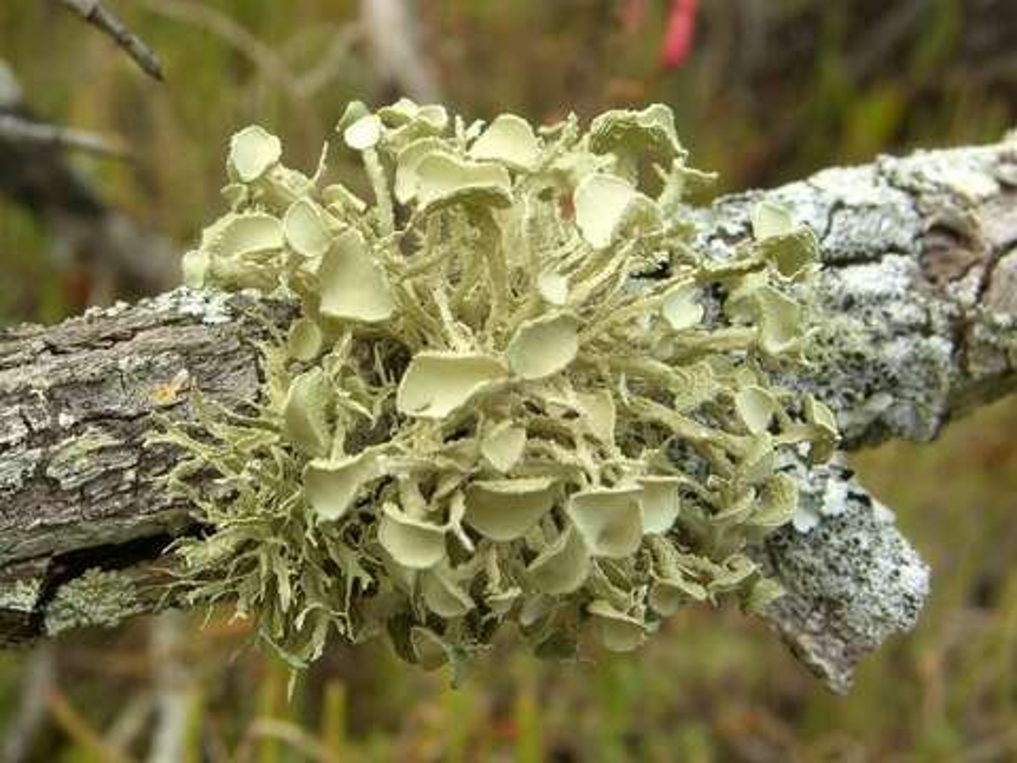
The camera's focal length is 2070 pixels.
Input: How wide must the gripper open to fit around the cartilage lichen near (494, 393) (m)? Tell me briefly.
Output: 0.046 m or so.
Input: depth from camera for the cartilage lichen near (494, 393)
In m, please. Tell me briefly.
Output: Around 0.142 m.
